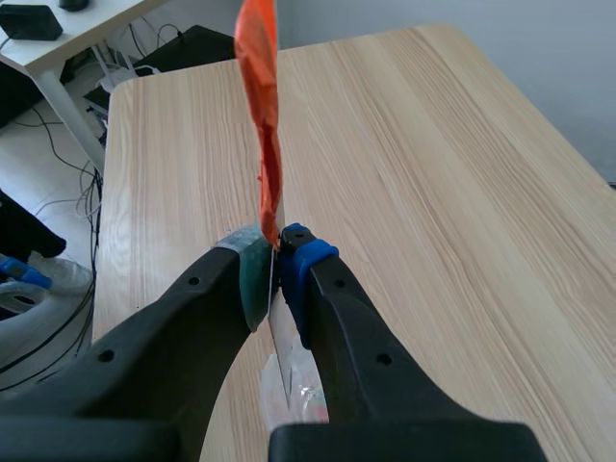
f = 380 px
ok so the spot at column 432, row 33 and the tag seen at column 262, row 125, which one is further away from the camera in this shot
The spot at column 432, row 33 is further away.
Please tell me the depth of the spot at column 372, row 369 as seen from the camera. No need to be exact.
I'd estimate 64 mm.
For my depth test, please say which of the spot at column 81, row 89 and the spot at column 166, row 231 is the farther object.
The spot at column 81, row 89 lies farther out.
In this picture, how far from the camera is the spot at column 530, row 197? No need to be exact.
I'd say 443 mm.
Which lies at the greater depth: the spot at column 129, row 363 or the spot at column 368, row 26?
It's the spot at column 368, row 26.
